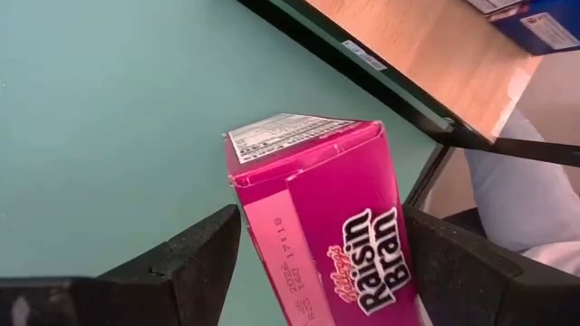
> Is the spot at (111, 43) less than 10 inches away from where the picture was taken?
Yes.
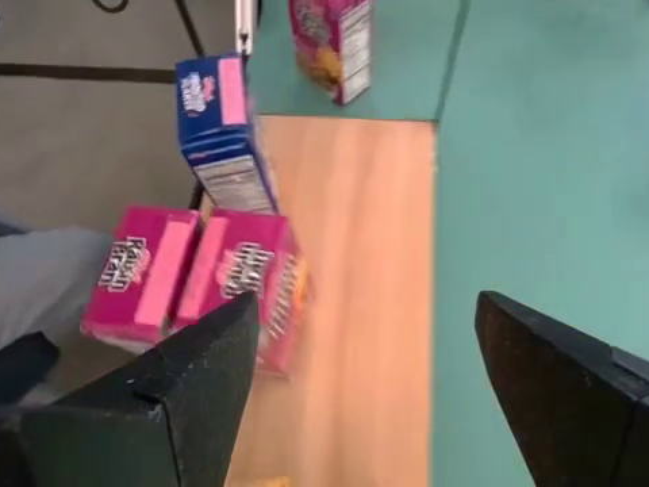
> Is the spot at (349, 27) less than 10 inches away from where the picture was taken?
No.
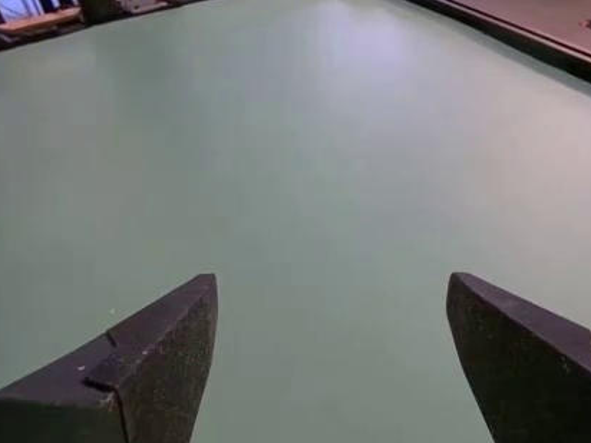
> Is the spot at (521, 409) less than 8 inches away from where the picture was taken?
Yes.
